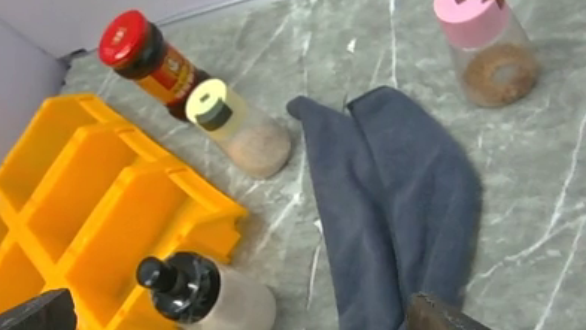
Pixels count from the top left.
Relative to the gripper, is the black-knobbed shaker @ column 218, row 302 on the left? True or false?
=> true
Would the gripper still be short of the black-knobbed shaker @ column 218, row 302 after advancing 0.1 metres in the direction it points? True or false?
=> true
